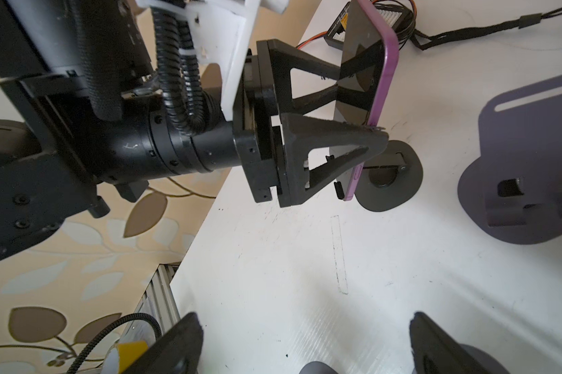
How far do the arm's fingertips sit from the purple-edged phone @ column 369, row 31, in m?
Estimated at 0.155 m.

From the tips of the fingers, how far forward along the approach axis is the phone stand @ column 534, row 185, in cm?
About 7.1 cm.

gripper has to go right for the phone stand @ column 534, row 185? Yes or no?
yes

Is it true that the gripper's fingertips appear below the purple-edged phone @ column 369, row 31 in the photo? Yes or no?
Yes.

